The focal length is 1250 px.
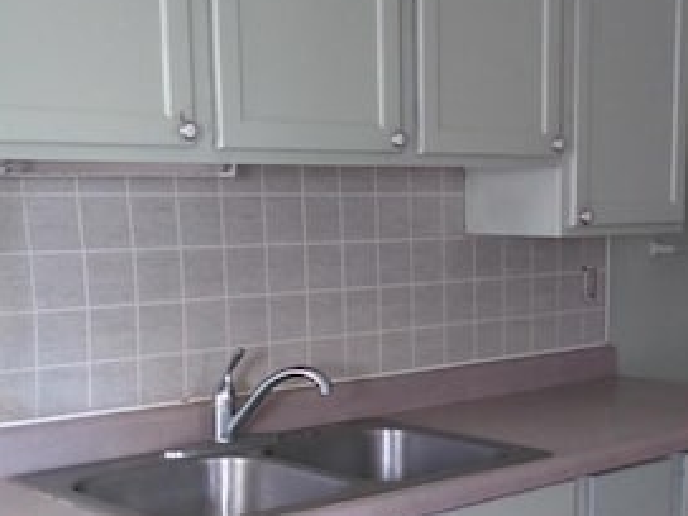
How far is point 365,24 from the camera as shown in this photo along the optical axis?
2369 mm

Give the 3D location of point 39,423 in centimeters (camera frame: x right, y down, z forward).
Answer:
(-54, 30, 229)

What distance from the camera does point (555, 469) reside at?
2.30 meters

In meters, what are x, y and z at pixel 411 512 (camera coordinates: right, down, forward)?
(0.11, 0.43, 2.06)

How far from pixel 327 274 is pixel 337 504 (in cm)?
81

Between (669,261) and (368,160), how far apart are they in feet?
4.49

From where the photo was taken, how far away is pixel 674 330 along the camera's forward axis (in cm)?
348

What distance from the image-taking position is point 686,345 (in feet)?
11.5

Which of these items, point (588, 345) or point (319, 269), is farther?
point (588, 345)

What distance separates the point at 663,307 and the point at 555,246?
1.62 ft

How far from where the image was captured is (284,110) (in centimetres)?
225

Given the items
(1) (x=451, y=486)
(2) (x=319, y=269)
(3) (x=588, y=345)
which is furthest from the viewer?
(3) (x=588, y=345)

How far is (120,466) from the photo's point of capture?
7.48 feet

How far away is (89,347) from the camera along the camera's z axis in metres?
2.37

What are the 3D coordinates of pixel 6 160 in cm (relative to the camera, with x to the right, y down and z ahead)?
(-56, -16, 219)

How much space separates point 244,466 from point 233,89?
0.72 metres

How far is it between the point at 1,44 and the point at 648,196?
1.58m

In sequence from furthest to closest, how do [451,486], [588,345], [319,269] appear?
[588,345], [319,269], [451,486]

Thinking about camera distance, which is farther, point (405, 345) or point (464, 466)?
point (405, 345)

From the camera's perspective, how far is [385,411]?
278cm

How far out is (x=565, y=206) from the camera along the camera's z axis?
9.05 ft

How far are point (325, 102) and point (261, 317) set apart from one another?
1.71 feet
